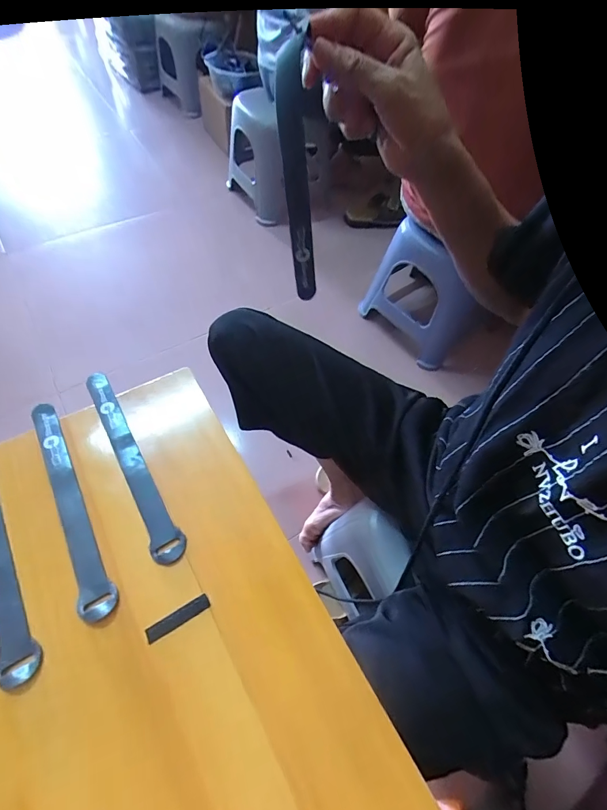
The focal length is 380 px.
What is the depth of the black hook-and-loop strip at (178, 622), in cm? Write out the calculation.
Edges: (146, 638), (209, 599)
Actual span ≈ 5.4 cm
Span in pixels = √((209 - 146)² + (638 - 599)²) = 74 px
Depth = focal length · actual span / span in pixels = 380 · 5.4 / 74 = 27.7 cm
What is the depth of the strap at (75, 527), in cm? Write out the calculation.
Edges: (51, 406), (102, 621)
Actual span ≈ 18.3 cm
Span in pixels = √((102 - 51)² + (621 - 406)²) = 221 px
Depth = focal length · actual span / span in pixels = 380 · 18.3 / 221 = 31.5 cm
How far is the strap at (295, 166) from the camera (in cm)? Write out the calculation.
Edges: (293, 35), (302, 300)
Actual span ≈ 21.9 cm
Span in pixels = √((302 - 293)² + (300 - 35)²) = 265 px
Depth = focal length · actual span / span in pixels = 380 · 21.9 / 265 = 31.4 cm
